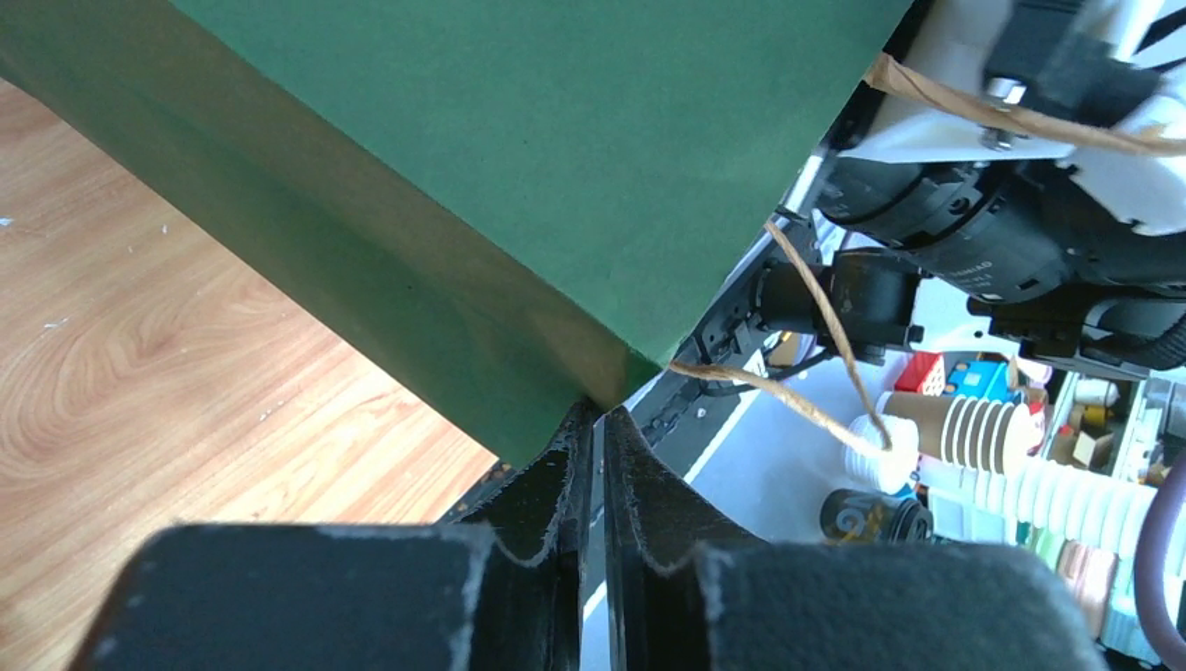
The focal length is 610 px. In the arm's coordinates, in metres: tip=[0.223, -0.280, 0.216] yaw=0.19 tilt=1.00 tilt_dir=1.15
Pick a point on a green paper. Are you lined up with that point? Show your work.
Green paper: at (491, 171)
Going straight down, the gripper lands at: (319, 330)
Error right in the picture ~ -0.039 m, after correcting for the viewing angle (in raw pixels, the point is right of the landing spot)
Error up in the picture ~ 0.053 m
Picture right, in the arm's axes = (cos(yaw), sin(yaw)) = (cos(0.19), sin(0.19)) = (0.982, 0.189)
Picture up, in the arm's axes = (-sin(yaw), cos(yaw)) = (-0.189, 0.982)
Move = error right * picture right + error up * picture up = -0.039 * (0.982, 0.189) + 0.053 * (-0.189, 0.982) = (-0.048, 0.045) m
New position = tip + move = (0.223, -0.280) + (-0.048, 0.045) = (0.175, -0.235) m
Length of the move = sqrt((-0.048)**2 + 0.045**2) = 0.066 m
Lined up (within 0.02 m)? 0.066 >= 0.02, so no
